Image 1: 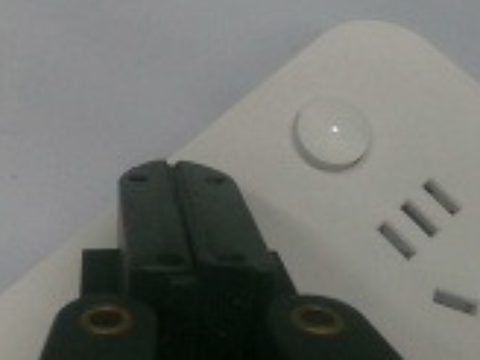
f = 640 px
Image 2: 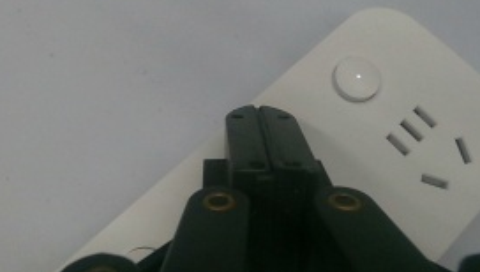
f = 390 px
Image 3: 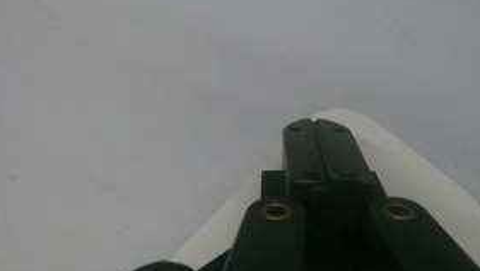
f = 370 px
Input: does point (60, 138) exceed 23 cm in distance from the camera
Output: No
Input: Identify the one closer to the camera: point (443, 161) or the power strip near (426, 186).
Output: The power strip near (426, 186)
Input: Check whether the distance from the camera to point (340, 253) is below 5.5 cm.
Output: No
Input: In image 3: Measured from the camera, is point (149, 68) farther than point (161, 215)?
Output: Yes
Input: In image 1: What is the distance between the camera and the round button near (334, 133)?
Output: About 12.7 cm
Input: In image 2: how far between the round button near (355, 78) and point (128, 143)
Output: About 8.2 cm
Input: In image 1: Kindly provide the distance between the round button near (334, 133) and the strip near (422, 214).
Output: About 2.2 cm
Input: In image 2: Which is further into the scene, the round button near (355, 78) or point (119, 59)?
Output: Point (119, 59)
